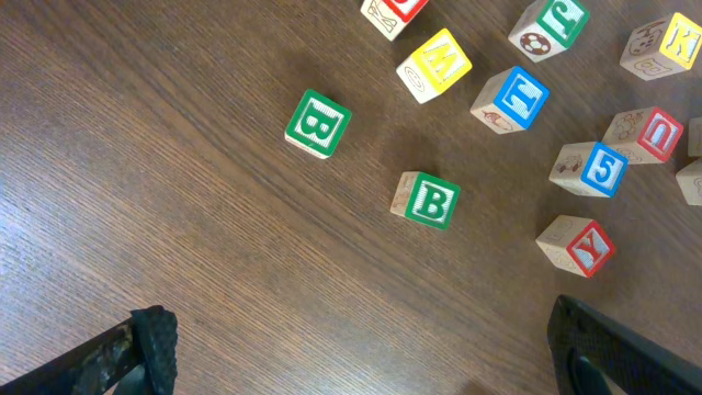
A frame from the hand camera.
Prompt: Which half of a non-mirrored copy of this photo contains the blue-lettered cube at pixel [590, 166], left or right?
Response: Right.

Prompt: Along the camera's left-right direction, which way would the blue-lettered cube at pixel [590, 166] have to move to get farther from the block at pixel [437, 65]: left or right?
Response: Right.

